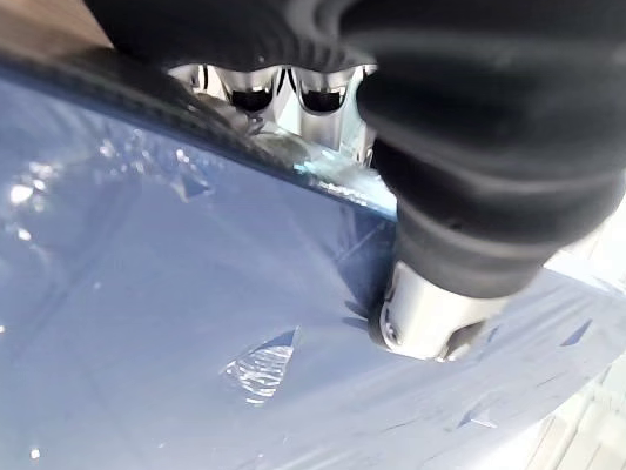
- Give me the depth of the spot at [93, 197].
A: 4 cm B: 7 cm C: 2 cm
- B
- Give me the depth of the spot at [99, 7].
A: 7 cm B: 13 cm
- A
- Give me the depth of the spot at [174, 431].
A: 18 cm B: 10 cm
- B
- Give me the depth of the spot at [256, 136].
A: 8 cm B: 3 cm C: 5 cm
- A
